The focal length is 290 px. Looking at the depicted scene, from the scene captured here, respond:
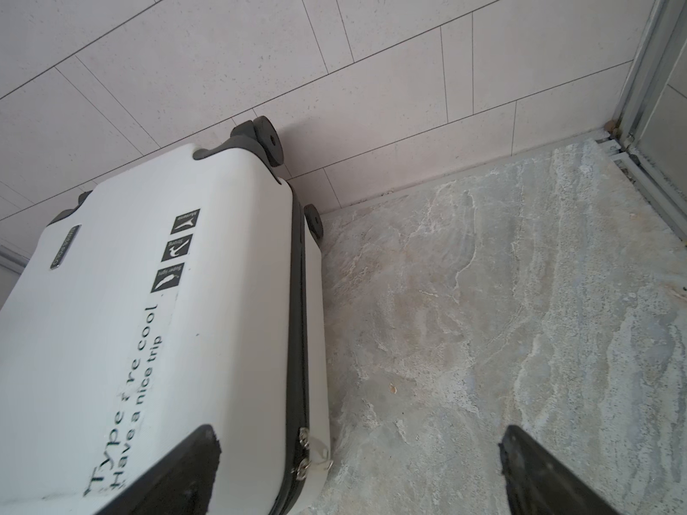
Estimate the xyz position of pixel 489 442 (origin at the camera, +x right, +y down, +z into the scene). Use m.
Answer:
(0.147, 0.173, 0.274)

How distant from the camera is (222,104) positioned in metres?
0.45

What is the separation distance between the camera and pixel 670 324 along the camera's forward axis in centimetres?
27.6

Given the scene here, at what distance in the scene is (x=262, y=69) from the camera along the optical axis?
0.41 metres

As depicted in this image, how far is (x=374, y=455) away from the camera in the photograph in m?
0.30

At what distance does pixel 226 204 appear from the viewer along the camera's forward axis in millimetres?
274

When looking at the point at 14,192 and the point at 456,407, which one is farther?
the point at 14,192

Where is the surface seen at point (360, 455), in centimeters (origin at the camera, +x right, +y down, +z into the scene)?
(2.0, 20.7, 30.9)

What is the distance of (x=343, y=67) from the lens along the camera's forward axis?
1.336ft

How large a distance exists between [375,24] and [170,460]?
443 millimetres

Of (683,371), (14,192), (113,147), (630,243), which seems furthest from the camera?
(14,192)

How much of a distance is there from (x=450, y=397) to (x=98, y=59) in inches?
23.34

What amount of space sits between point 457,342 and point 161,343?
0.985 ft

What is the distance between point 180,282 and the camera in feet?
0.76

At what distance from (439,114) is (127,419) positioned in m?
0.49

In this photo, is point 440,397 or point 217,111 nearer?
point 440,397

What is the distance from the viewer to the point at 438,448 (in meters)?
0.29
